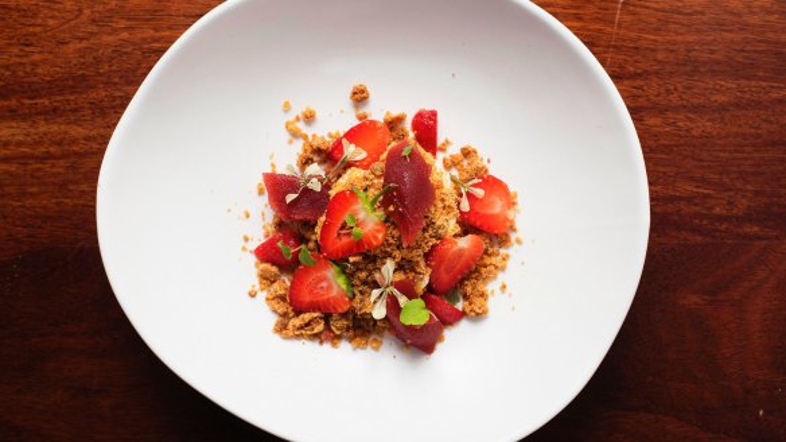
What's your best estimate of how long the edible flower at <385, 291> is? 1.1 inches, roughly.
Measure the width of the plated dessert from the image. The plated dessert: about 4.8 inches.
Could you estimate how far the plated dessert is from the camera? The camera is 15.4 inches from the plated dessert.
